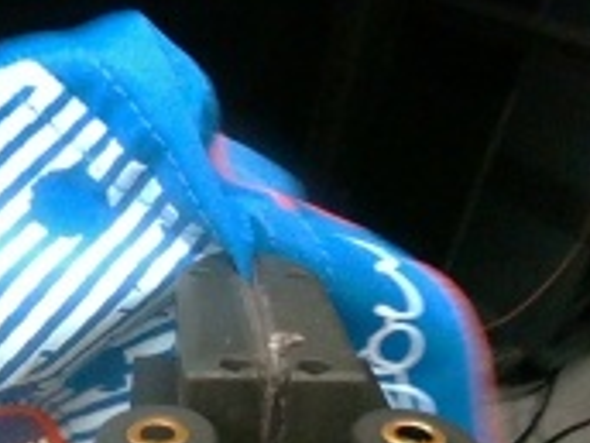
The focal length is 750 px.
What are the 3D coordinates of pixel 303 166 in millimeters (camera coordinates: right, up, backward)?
(11, 108, -1537)

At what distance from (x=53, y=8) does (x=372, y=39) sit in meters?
0.580

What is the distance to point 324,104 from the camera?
147.1cm

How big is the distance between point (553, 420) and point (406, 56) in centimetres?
82.0

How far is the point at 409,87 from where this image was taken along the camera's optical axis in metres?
1.473

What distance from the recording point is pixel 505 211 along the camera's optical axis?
1476 mm

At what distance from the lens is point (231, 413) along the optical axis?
8.1 centimetres

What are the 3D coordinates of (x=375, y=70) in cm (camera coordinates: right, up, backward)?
(13.9, 27.4, -144.0)

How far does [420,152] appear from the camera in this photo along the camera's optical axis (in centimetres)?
151.1

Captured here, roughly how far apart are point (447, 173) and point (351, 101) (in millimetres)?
234

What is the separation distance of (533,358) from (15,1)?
1.265 m

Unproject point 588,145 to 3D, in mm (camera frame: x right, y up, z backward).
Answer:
(481, 122, -1365)

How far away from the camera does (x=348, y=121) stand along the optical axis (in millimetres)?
1464

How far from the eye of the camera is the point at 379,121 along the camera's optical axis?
1532 millimetres

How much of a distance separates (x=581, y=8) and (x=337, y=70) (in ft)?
1.304

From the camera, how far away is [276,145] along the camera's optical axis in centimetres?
148.9

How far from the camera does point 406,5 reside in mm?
1380
